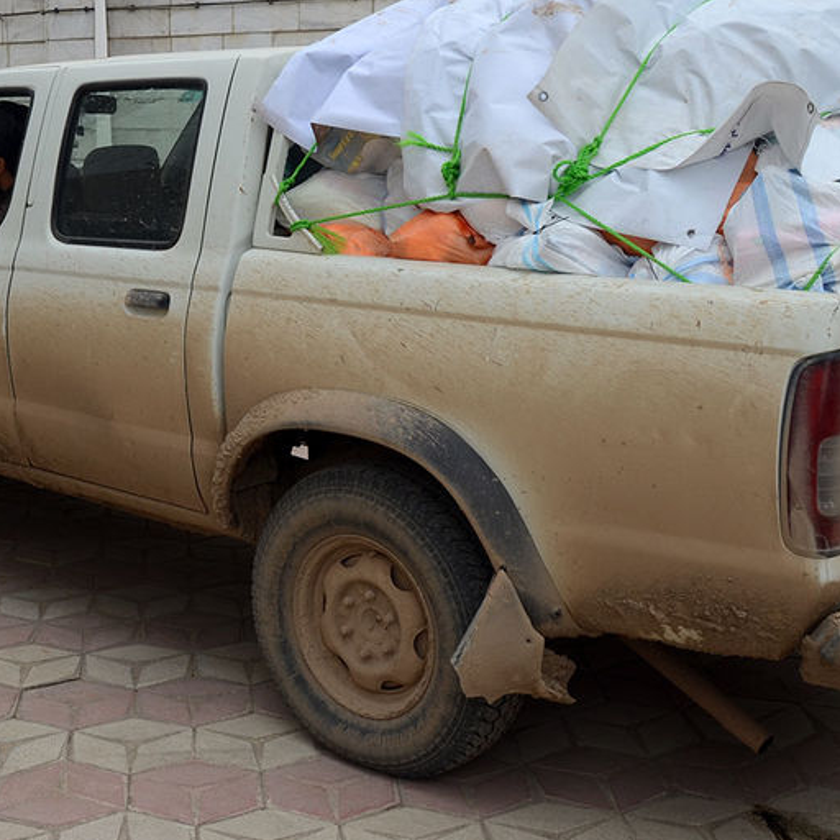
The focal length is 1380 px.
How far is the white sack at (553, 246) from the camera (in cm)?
311.3
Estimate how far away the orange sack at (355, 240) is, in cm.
359.2
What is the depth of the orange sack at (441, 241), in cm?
341.6
